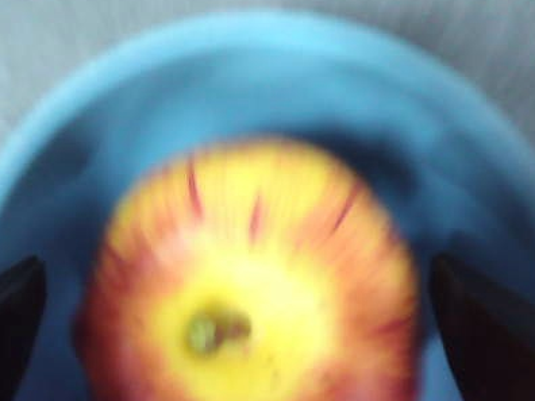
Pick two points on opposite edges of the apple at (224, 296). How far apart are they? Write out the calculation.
True size ≈ 6.1 cm
Edge pixels: (84, 296), (418, 296)
Apparent size = 418 - 84 = 334 px
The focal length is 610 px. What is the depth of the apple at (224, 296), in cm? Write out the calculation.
Depth = focal length * true size / apparent size = 610 * 6.1 / 334 = 11.1 cm
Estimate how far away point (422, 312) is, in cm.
11.3
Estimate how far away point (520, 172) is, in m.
0.11
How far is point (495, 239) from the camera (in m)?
0.13
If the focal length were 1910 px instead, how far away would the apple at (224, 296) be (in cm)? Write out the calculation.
Depth = focal length * true size / apparent size = 1910 * 6.1 / 334 = 34.9 cm
